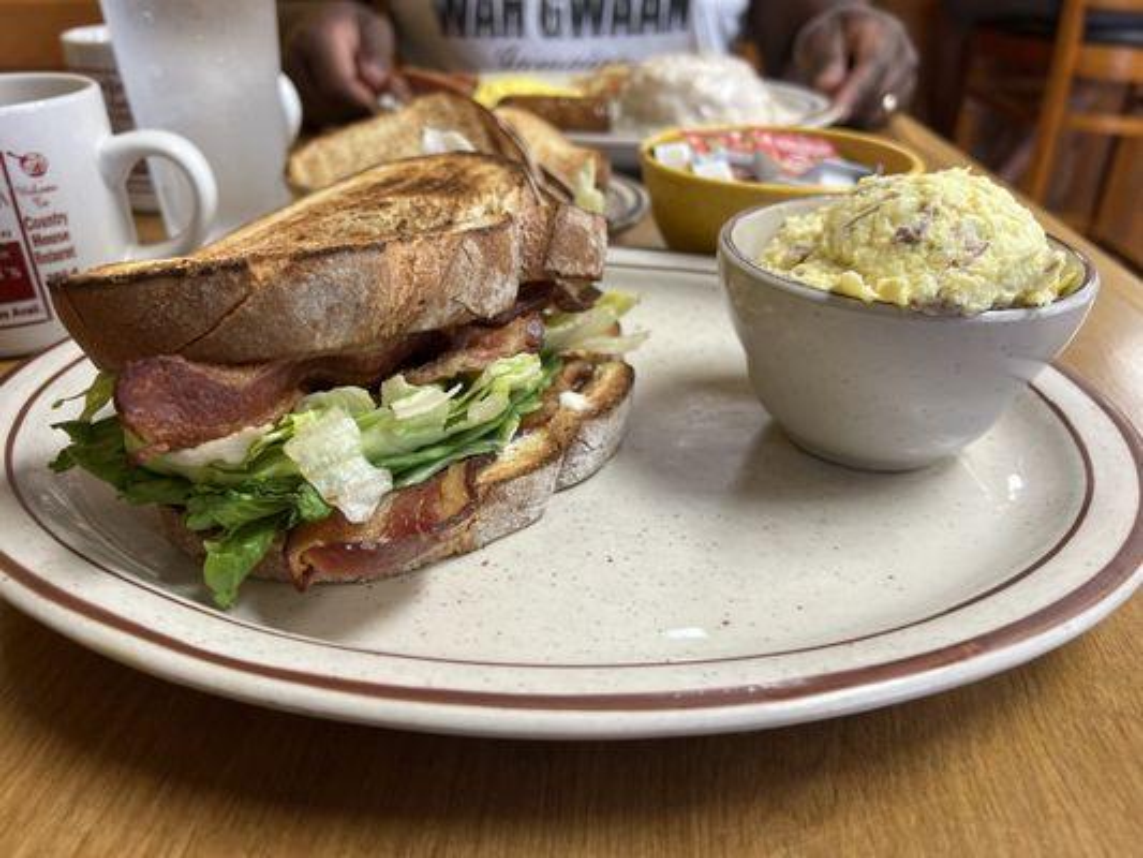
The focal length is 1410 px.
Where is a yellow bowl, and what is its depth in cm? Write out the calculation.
Position in the image: (723, 198)
Endpoints: (652, 206), (910, 151)
Apparent span = √((910 − 652)² + (206 − 151)²) = 264 px
Real span ≈ 10.0 cm
Distance from the camera = focal length × real span ÷ apparent span = 1410 × 10.0 ÷ 264 = 53.4 cm
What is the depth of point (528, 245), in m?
0.413
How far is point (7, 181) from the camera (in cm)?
43.7
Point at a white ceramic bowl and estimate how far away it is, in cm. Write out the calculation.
Position in the image: (882, 357)
Endpoints: (736, 327), (1032, 378)
Apparent span = √((1032 − 736)² + (378 − 327)²) = 300 px
Real span ≈ 8.4 cm
Distance from the camera = focal length × real span ÷ apparent span = 1410 × 8.4 ÷ 300 = 39.5 cm
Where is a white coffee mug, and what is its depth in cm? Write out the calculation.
Position in the image: (108, 78)
Endpoints: (80, 26), (151, 213)
Apparent span = √((151 − 80)² + (213 − 26)²) = 200 px
Real span ≈ 8.3 cm
Distance from the camera = focal length × real span ÷ apparent span = 1410 × 8.3 ÷ 200 = 58.5 cm
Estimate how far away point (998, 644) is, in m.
0.324
